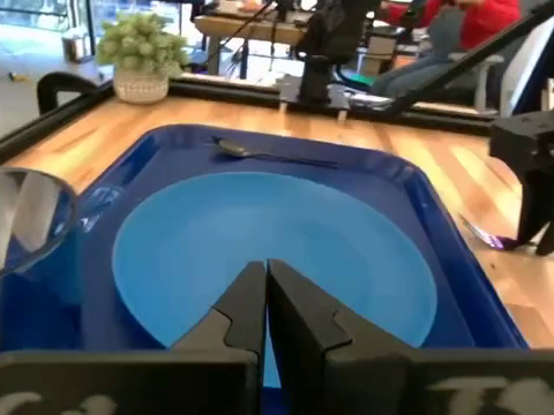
(1) what sideways move puts the gripper in line with the fork at [499, 242], in cm? Number only. Use signs: + is left.
Solution: -26.3
(2) How far ahead, along the approach direction, is the spoon at [232, 149] from the gripper fingers, in cm? Number only.
Solution: 38.7
(3) Compute the distance along the gripper's forward axis from the finger tips to the fork at [499, 242]. Give it in cm. Number only.
Solution: 24.8
(4) Is the spoon at [232, 149] left or right of the gripper, and by how much, in cm? Number only. Count left as positive.
Solution: +0.8
